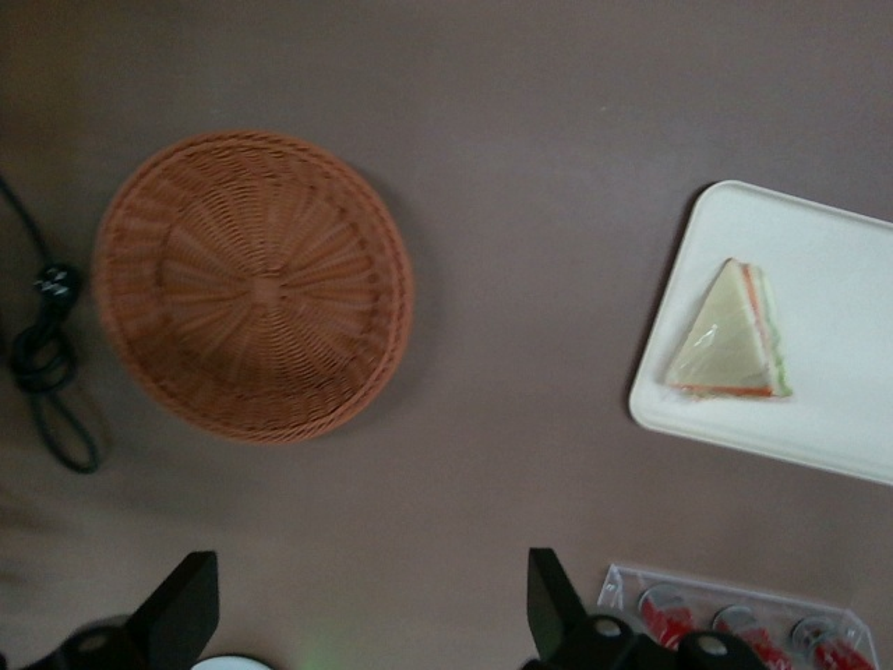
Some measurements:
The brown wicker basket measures 0.291 m across.
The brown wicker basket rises 0.059 m from the table.
